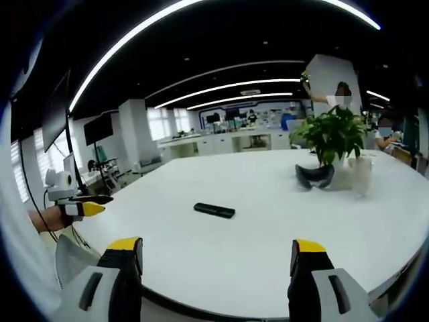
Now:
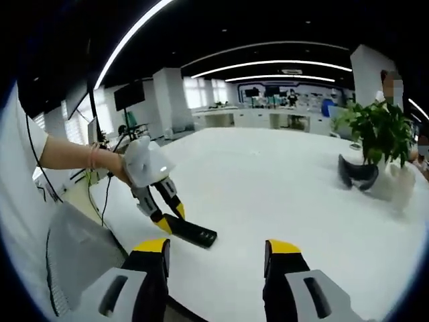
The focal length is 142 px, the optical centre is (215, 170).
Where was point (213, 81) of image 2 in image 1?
[175, 110]
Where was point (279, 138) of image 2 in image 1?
[242, 160]
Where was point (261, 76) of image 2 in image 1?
[221, 101]
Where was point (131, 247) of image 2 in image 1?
hidden
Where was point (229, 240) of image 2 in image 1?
[214, 249]
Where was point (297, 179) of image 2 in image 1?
[262, 192]
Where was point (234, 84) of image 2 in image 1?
[195, 111]
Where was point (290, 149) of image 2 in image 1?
[253, 168]
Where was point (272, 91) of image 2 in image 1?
[232, 114]
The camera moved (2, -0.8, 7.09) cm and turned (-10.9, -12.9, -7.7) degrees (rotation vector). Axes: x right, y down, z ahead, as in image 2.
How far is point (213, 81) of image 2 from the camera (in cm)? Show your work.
In image 1: (175, 110)
Lens distortion: too large to triangulate
Depth by eye: about 401.4 cm
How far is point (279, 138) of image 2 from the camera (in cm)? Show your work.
In image 1: (242, 160)
Lens distortion: too large to triangulate
Depth by eye: about 80.1 cm
